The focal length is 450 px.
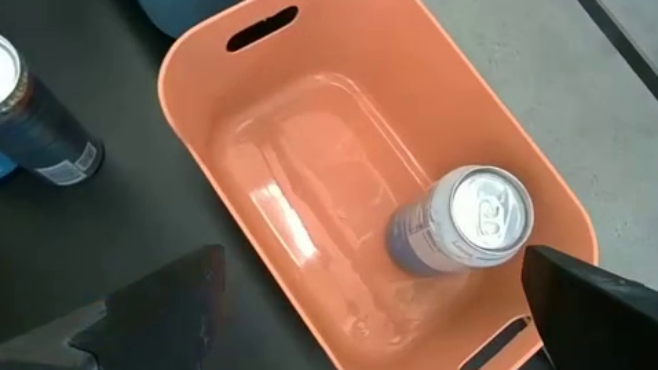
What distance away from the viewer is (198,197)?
14.54 inches

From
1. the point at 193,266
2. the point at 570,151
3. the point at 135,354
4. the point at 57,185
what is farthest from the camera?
the point at 570,151

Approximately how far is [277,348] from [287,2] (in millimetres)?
255

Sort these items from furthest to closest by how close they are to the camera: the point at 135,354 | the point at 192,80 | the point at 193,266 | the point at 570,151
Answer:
1. the point at 570,151
2. the point at 192,80
3. the point at 193,266
4. the point at 135,354

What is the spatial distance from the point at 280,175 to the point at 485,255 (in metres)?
0.183

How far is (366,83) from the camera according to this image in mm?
398

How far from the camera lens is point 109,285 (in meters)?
0.341

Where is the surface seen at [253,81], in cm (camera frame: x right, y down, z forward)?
(-5.9, -8.2, 35.6)

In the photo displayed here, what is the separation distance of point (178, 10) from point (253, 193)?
6.03 inches

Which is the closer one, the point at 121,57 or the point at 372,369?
the point at 372,369

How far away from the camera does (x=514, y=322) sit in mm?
330

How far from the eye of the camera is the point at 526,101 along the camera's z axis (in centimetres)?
146.0

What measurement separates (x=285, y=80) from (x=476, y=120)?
16.0 cm

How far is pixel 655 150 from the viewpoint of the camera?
4.892ft

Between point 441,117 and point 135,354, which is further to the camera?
point 441,117

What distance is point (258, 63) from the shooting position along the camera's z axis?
0.342 meters

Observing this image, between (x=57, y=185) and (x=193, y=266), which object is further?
(x=57, y=185)

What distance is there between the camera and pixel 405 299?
0.371 metres

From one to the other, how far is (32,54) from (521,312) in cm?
43.7

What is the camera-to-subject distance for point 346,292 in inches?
14.35

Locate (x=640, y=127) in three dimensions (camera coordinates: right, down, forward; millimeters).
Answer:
(1060, -196, 1509)

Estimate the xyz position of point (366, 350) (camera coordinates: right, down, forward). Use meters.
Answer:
(0.030, 0.131, 0.353)

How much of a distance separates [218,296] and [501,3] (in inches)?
67.66
